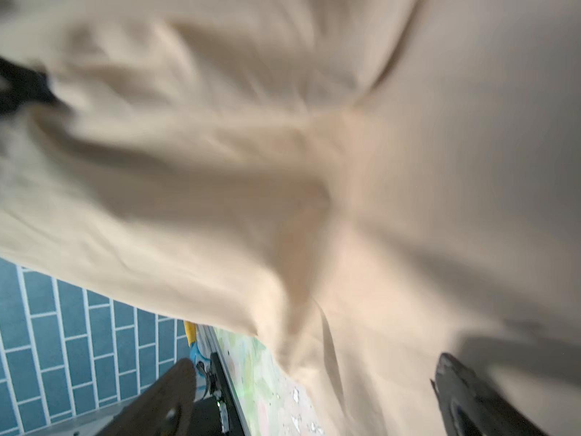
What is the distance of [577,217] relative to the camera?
2.57 inches

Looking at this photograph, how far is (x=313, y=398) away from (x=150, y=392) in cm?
15.7

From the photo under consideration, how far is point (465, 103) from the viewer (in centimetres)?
9.1

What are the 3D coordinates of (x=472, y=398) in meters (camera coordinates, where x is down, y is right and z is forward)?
(0.052, 0.056, 0.068)

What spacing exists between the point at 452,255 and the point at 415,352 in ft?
0.160

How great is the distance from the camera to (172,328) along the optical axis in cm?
68.0

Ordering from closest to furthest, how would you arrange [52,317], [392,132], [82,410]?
[392,132] → [52,317] → [82,410]

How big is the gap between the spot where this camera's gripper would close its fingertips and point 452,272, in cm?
6.9

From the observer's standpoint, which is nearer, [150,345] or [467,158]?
[467,158]

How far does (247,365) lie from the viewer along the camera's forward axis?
1.062ft

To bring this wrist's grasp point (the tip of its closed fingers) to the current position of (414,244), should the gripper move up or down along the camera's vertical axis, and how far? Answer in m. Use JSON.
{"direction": "up", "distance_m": 0.042}

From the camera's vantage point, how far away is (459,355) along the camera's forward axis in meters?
0.094

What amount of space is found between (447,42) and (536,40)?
2.9cm

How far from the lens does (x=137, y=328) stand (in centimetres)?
64.1

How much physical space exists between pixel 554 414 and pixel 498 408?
2.7 cm

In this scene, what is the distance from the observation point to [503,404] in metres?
0.064

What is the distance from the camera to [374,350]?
0.432ft

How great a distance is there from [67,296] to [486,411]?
728 millimetres

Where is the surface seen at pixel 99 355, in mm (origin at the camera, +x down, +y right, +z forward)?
(314, -460, 625)

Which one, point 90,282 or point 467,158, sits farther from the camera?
point 90,282

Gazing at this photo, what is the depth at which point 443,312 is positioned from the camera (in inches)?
3.94

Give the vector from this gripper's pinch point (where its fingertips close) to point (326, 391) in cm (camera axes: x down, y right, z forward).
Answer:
(6.3, 1.9, 7.8)

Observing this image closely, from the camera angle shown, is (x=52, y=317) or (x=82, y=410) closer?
(x=52, y=317)

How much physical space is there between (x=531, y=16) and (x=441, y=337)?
0.374ft

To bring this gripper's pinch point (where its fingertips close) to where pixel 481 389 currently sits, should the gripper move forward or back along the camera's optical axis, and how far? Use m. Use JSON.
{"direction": "back", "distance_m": 0.023}

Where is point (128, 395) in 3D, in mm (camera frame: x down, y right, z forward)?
(455, -440, 693)

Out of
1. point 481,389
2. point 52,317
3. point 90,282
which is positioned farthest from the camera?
point 52,317
